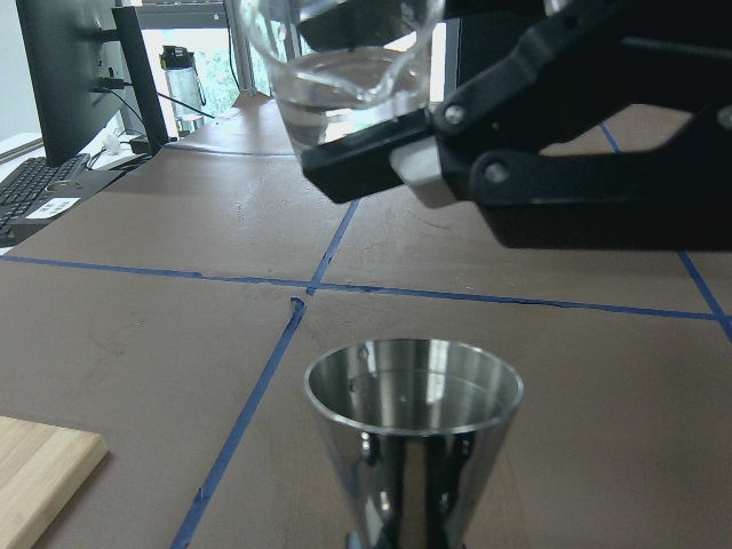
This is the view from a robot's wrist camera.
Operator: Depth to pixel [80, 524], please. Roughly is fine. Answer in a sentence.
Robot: From the lens, pixel [80, 524] is about 34 centimetres away.
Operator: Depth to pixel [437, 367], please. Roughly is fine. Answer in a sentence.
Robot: From the lens, pixel [437, 367] is about 22 centimetres away.
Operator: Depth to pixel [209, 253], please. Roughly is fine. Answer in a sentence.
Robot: From the lens, pixel [209, 253] is about 64 centimetres away.
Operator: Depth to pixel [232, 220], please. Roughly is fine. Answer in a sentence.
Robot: From the lens, pixel [232, 220] is about 72 centimetres away.
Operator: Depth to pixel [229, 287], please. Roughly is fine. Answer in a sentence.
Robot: From the lens, pixel [229, 287] is about 57 centimetres away.
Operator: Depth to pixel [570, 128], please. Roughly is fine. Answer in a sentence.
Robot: From the lens, pixel [570, 128] is about 14 centimetres away.
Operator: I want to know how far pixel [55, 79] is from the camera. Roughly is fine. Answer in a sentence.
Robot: Seen from the camera, pixel [55, 79] lies at a depth of 79 centimetres.
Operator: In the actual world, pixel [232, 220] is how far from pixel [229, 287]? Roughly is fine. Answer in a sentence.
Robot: Taking depth into account, pixel [232, 220] and pixel [229, 287] are 17 centimetres apart.
